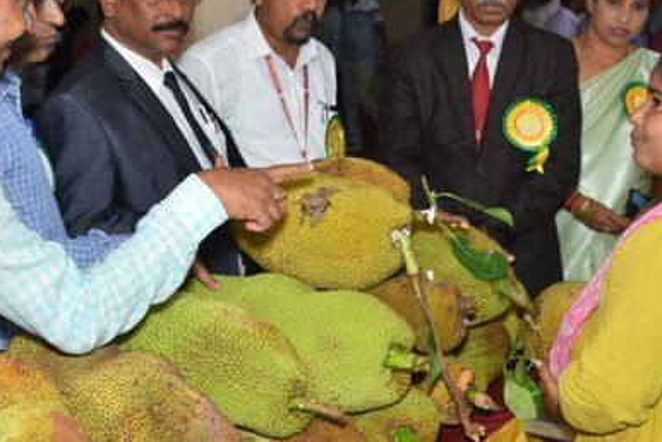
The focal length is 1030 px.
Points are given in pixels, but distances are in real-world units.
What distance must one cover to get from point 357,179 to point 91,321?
78 centimetres

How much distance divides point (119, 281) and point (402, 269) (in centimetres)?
73

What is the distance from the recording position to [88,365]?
4.47 feet

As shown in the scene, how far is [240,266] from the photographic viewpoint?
2318 millimetres

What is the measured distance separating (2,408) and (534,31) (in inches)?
91.8

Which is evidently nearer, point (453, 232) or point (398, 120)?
point (453, 232)

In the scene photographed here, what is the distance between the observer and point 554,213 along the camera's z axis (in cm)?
314

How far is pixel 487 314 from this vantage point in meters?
2.05

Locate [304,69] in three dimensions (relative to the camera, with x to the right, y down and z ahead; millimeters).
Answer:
(-90, -497, 3390)

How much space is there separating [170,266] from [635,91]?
2.25m

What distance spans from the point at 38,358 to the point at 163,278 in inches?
8.2

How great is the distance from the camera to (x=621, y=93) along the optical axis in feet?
11.2

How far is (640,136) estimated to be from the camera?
1824mm

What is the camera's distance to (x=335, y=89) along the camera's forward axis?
3.57m

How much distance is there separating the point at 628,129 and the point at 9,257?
8.24 feet

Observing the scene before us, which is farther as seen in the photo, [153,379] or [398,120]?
[398,120]

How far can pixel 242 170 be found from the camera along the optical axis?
157 centimetres

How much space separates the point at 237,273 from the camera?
7.60 ft

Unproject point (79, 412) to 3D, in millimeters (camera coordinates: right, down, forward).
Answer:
(-328, 250, 1319)

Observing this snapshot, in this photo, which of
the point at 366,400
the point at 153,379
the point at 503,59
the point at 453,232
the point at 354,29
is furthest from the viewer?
the point at 354,29

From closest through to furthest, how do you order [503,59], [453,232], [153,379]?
[153,379] < [453,232] < [503,59]

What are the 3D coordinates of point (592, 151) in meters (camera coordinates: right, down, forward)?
(0.83, -0.22, 3.40)

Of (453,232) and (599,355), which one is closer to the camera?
(599,355)
